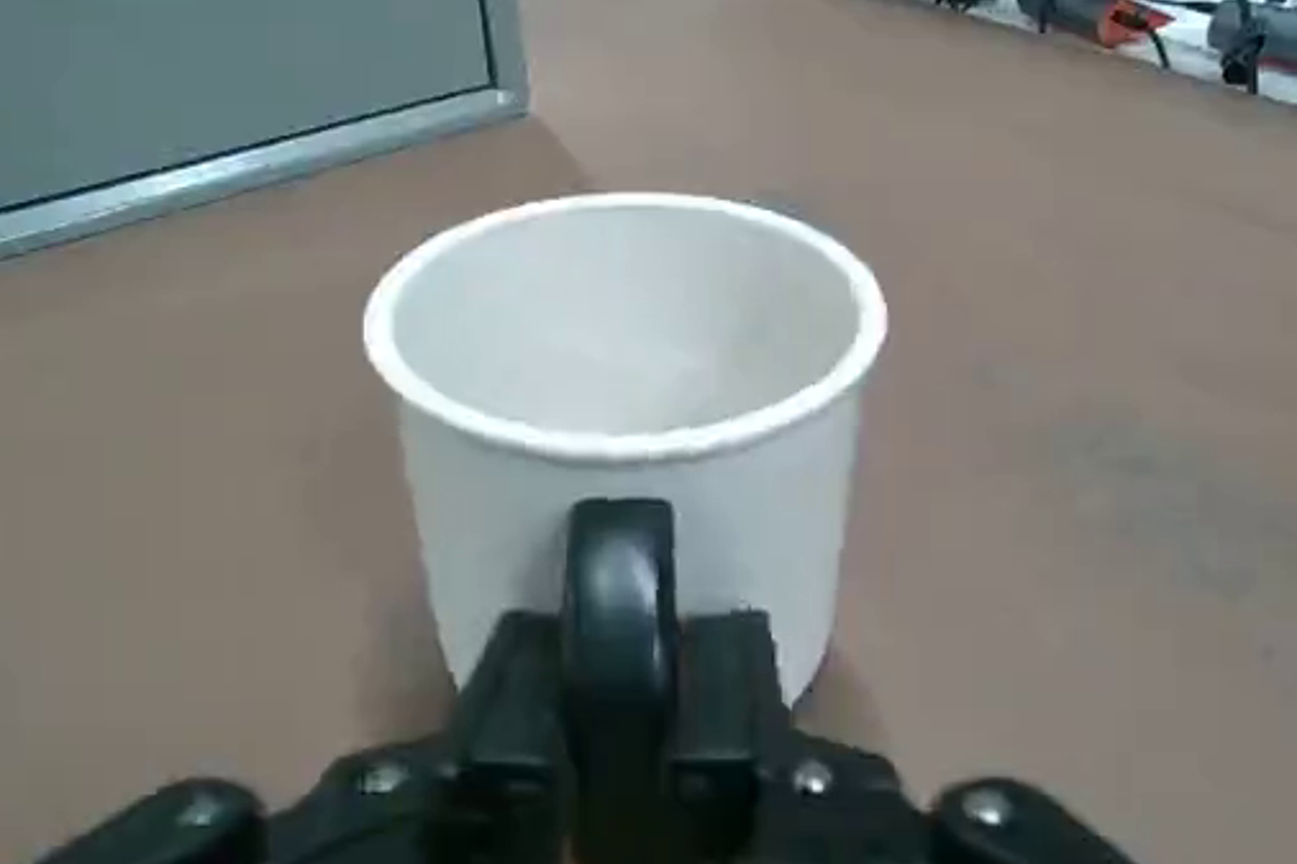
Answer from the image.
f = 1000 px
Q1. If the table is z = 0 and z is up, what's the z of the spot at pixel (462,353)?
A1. 2.6 inches

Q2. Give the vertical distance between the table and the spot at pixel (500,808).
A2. 3.0 inches

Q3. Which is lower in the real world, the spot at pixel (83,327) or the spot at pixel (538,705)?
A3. The spot at pixel (83,327)

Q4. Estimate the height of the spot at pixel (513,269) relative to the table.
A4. 3.0 inches

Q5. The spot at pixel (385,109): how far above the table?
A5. 0.8 inches

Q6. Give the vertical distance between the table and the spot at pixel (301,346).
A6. 0.0 inches

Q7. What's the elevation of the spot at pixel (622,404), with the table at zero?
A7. 1.5 inches

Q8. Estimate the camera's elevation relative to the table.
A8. 6.8 inches

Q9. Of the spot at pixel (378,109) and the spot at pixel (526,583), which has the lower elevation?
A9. The spot at pixel (378,109)

